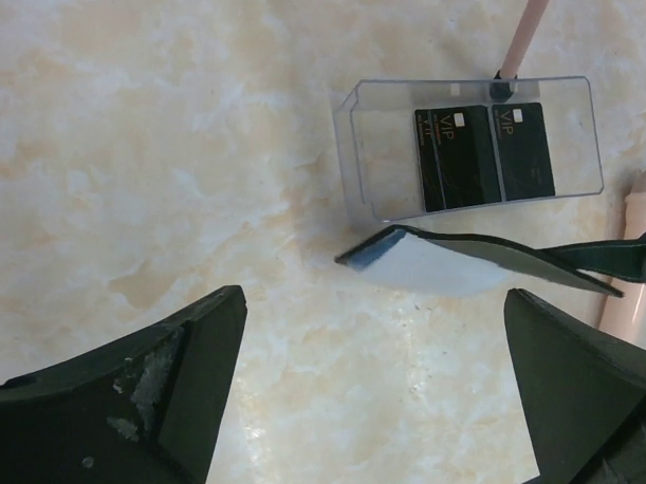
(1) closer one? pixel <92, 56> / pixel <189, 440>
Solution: Pixel <189, 440>.
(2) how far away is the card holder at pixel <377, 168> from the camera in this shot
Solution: 0.364 meters.
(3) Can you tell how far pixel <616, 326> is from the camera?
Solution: 0.386 meters.
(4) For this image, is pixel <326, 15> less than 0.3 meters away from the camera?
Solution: No.
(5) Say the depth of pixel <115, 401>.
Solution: 0.081 meters.
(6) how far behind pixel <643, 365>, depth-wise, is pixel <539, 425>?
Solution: 0.033 meters.
